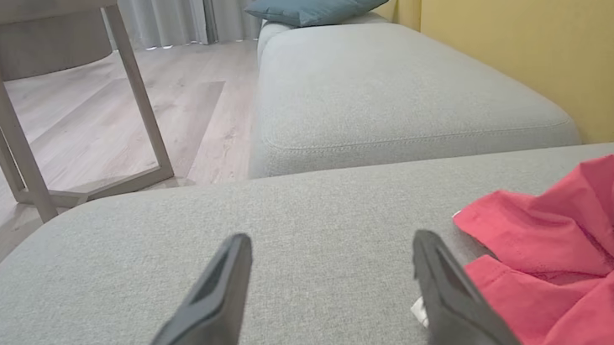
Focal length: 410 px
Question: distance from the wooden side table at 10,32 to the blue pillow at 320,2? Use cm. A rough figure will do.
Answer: In the real scene, the wooden side table at 10,32 and the blue pillow at 320,2 are separated by 110 centimeters, point to point.

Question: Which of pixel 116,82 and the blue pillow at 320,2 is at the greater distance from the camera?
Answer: Measured from the camera, the farther of pixel 116,82 and the blue pillow at 320,2 is pixel 116,82.

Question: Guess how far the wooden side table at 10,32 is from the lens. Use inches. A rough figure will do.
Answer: The distance from the camera to the wooden side table at 10,32 is 33 inches.

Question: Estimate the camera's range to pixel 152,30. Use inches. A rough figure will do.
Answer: The camera sees pixel 152,30 at a depth of 143 inches.

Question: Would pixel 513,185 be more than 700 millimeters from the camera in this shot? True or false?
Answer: False.

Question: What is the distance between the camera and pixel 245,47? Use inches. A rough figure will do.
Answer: Pixel 245,47 appears at a camera distance of 133 inches.

